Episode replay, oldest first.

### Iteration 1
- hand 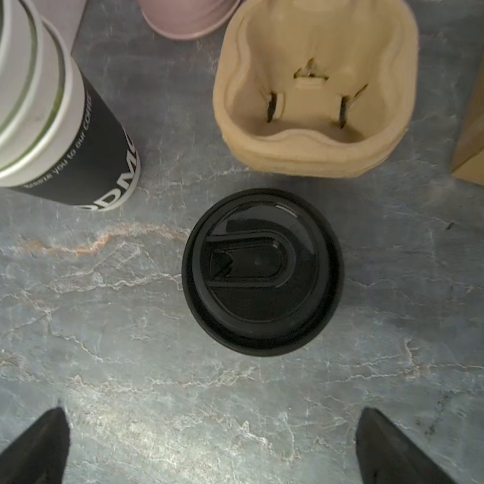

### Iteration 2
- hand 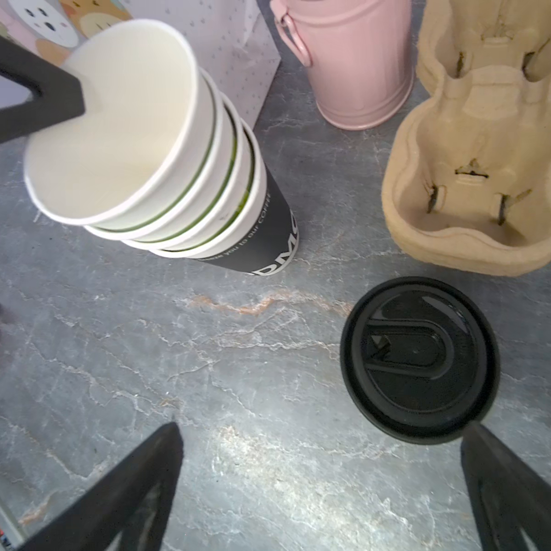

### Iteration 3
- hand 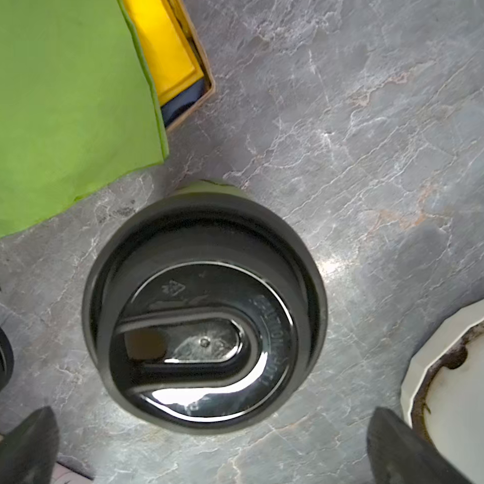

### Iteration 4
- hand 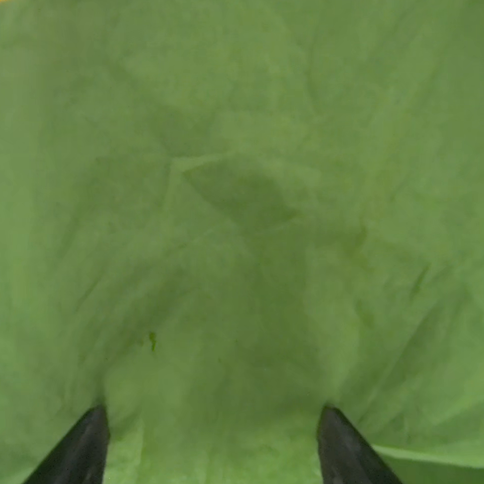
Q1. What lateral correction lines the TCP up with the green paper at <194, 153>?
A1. 3 millimetres left, more or less.

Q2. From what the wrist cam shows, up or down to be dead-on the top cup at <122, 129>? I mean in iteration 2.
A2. Shift up.

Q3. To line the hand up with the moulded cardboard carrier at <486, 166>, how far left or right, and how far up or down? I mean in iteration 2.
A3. That's 120 millimetres right and 47 millimetres up.

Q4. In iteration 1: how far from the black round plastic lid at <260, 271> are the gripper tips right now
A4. Around 97 millimetres to the black round plastic lid at <260, 271>.

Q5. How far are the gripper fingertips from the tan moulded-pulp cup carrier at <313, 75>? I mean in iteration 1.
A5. Something like 217 millimetres.

